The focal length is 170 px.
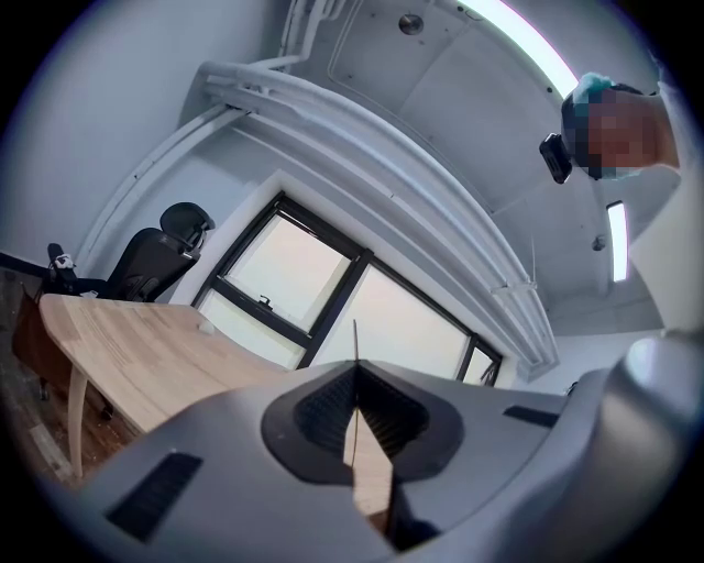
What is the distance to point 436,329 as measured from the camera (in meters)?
1.57

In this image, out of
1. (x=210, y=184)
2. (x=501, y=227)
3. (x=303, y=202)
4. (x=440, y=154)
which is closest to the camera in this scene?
(x=210, y=184)

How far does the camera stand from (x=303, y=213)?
1253 mm

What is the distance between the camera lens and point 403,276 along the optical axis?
57.57 inches

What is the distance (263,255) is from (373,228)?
0.84 metres

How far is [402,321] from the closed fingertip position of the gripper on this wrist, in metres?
1.45

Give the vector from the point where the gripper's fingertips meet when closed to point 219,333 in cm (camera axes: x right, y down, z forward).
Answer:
(-63.8, 19.5, 53.5)

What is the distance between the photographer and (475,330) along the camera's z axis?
5.275 ft

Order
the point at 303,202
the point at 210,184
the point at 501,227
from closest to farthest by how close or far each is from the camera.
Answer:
1. the point at 210,184
2. the point at 303,202
3. the point at 501,227

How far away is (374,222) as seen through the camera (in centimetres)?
114.4

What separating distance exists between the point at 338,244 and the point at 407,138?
87.0 centimetres

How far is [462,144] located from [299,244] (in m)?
1.88

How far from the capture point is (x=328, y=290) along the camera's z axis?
4.183ft

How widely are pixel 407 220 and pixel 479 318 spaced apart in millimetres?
1187

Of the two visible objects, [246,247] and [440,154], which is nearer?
[246,247]

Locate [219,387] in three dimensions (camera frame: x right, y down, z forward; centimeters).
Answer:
(-36.7, 29.4, 33.8)

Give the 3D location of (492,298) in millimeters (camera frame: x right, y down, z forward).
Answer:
(1394, 170, 1362)

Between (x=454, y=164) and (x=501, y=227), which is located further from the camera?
(x=501, y=227)

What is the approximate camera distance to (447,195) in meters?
0.79

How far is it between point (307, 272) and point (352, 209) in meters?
0.57

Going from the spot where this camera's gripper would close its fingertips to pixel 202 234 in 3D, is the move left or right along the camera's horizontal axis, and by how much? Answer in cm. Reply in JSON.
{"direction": "left", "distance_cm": 66.0}

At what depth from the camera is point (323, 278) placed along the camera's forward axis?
128.5 centimetres

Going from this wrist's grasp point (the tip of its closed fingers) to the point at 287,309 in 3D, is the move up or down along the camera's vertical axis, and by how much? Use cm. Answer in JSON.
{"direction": "down", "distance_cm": 15.3}

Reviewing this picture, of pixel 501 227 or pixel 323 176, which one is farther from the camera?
pixel 501 227

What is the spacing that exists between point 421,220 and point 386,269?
51.5 centimetres

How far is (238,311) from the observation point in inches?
40.21

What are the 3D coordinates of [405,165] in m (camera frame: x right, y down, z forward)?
(0.299, -0.656, 0.800)
